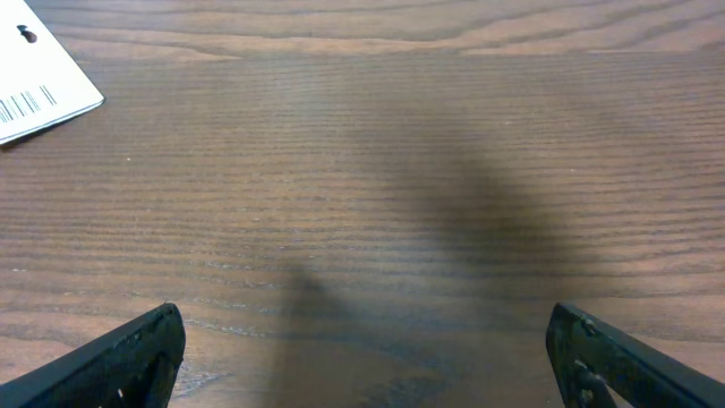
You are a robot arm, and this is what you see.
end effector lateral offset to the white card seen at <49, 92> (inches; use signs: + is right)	-7.4
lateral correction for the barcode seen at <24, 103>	left
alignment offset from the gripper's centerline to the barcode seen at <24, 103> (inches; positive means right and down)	-7.7, -1.4
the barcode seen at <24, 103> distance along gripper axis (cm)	14.3
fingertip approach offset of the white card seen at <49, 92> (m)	0.153
